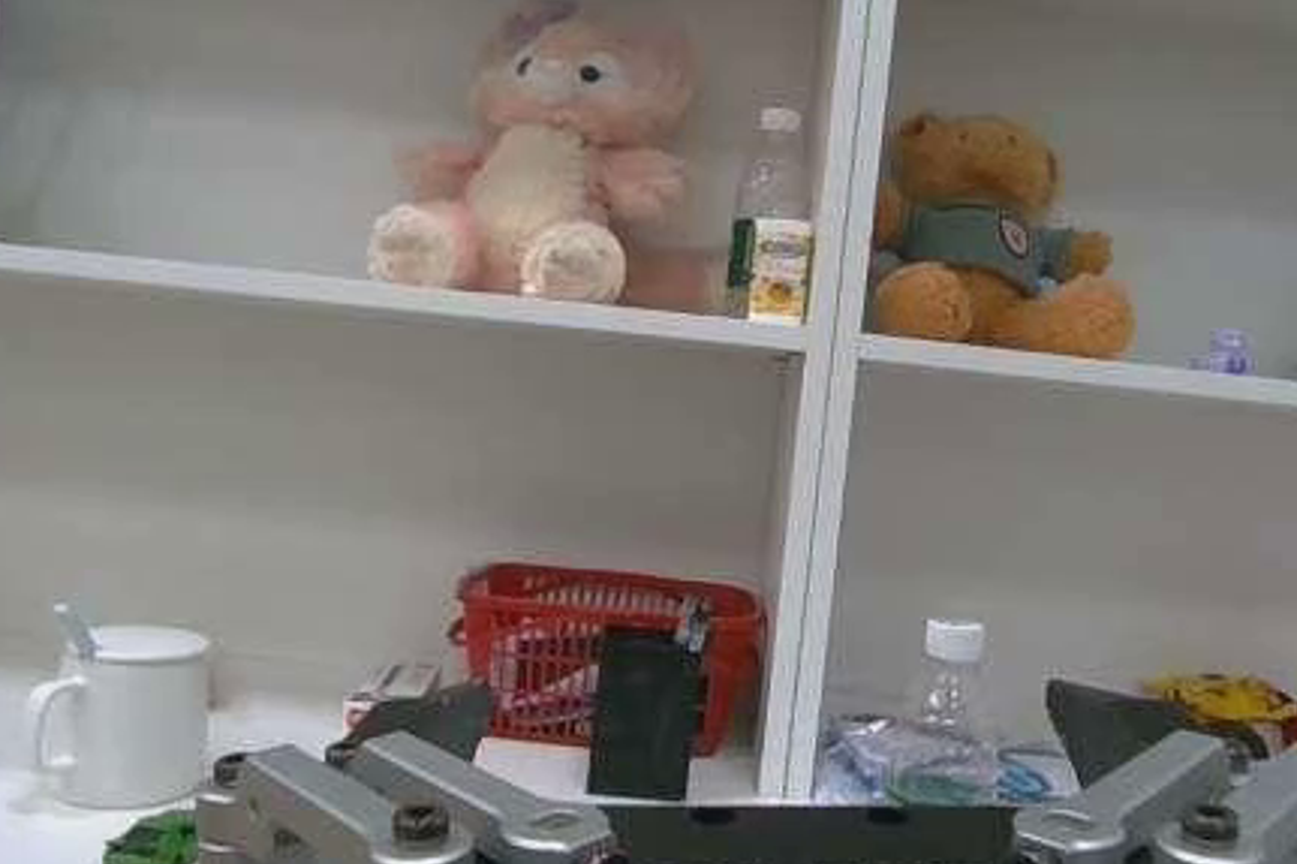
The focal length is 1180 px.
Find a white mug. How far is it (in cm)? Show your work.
Location: (130, 702)
Opposite edges: (118, 627), (118, 805)
Span in pixels = 805 − 627 = 178 px
Real span ≈ 10.8 cm
Distance from the camera = focal length × real span ÷ span in pixels = 1180 × 10.8 ÷ 178 = 71.6 cm
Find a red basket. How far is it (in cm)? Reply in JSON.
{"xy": [531, 621], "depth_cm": 91.6}
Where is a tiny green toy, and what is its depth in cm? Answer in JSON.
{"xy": [157, 847], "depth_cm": 62.6}
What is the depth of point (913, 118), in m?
1.070
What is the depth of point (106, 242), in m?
1.067
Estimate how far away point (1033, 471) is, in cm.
109.2
